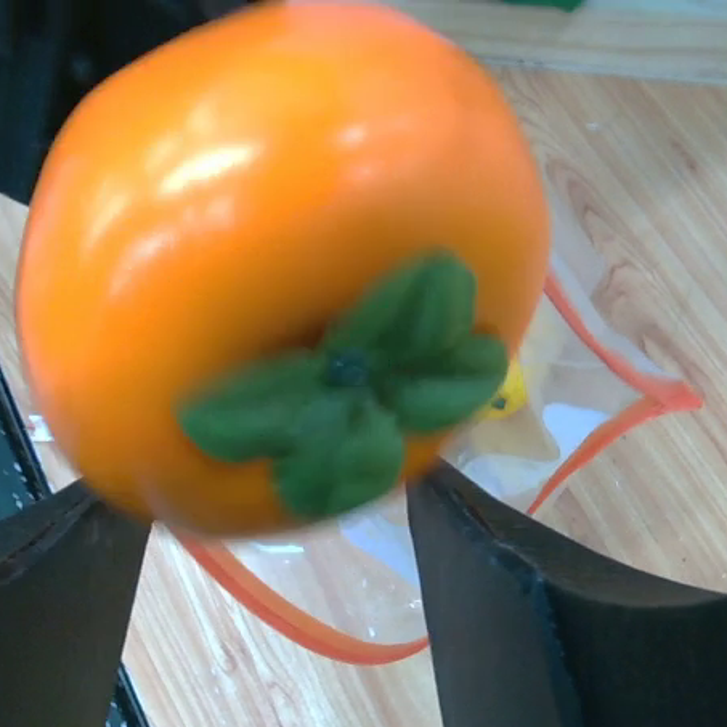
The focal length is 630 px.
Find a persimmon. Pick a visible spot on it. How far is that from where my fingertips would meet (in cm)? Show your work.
Where the fingertips would meet: at (279, 463), depth: about 14.9 cm
Persimmon: at (288, 239), depth: about 8.0 cm
Ahead = object depth - fingertip depth = 8.0 - 14.9 = -6.9 cm
Right of the fingertips: about 0.4 cm
Down from the fingertips: about -3.8 cm
Distance = sqrt(ahead^2 + right^2 + down^2) = sqrt((-6.9)^2 + 0.4^2 + (-3.8)^2) = 7.9 cm
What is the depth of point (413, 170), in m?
0.08
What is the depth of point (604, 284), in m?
0.36
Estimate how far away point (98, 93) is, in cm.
8.7
